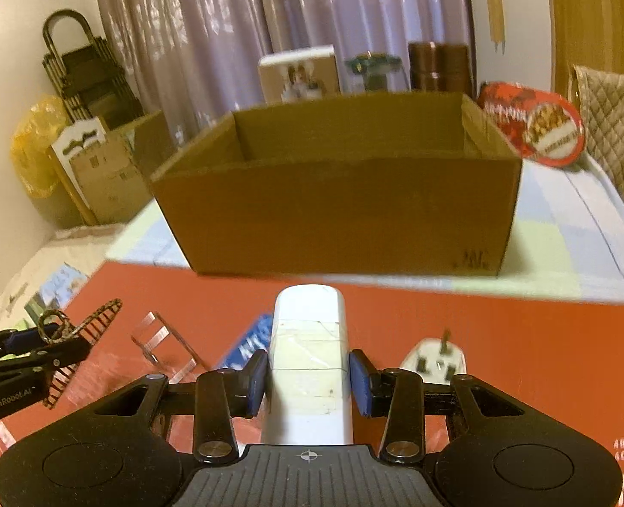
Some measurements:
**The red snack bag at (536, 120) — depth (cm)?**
I'd say 40.9 cm.

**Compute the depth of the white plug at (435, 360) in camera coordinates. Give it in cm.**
The white plug at (435, 360) sits about 20.8 cm away.

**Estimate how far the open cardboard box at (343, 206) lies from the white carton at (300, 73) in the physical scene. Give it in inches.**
About 13.9 in, straight-line.

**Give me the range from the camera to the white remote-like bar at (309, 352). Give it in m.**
That's 0.133 m.

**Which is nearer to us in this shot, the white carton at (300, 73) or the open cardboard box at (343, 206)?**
the open cardboard box

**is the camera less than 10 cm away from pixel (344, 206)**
Nope

